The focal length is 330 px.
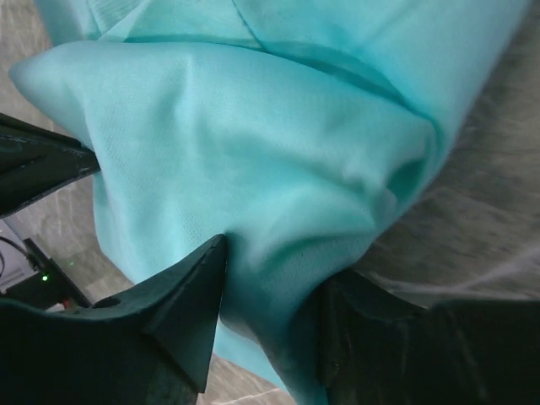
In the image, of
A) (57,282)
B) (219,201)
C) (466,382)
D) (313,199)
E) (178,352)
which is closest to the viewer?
(466,382)

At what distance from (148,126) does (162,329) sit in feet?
0.358

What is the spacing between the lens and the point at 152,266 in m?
0.200

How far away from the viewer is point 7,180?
0.213 m

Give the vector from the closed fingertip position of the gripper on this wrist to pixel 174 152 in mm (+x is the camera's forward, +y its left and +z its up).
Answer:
(2, 41, 41)

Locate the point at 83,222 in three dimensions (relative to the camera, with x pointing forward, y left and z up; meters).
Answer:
(0.350, 0.205, -0.023)

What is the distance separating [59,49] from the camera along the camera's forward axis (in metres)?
0.166

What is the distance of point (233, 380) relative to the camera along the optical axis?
276 mm

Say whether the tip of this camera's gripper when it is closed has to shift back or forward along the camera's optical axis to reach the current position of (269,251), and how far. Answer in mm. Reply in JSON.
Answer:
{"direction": "back", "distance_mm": 31}

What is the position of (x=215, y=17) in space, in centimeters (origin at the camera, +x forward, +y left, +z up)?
(12.1, 2.3, 6.8)

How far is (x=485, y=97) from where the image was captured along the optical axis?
8.9cm

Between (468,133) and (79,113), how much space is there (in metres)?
0.185

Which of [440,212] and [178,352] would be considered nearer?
[178,352]

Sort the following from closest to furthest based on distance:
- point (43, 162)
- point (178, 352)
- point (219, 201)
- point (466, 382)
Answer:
1. point (466, 382)
2. point (178, 352)
3. point (219, 201)
4. point (43, 162)

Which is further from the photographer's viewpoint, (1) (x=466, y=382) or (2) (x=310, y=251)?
(2) (x=310, y=251)

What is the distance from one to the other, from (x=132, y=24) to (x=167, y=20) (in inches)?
0.96

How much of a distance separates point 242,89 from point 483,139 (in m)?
0.076

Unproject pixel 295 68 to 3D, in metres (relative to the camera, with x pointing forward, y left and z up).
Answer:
(0.106, -0.006, 0.042)

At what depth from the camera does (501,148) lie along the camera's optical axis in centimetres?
9.1

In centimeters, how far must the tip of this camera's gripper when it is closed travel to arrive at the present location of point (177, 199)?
5.0

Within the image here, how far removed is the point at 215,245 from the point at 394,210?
0.065 m

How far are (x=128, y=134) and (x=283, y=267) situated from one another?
0.327 feet

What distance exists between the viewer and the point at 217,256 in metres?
0.122

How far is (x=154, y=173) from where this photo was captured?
0.536 feet

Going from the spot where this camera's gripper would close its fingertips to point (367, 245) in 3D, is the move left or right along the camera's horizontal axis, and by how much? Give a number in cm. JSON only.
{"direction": "right", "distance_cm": 3.5}

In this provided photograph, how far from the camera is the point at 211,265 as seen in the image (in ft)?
0.367
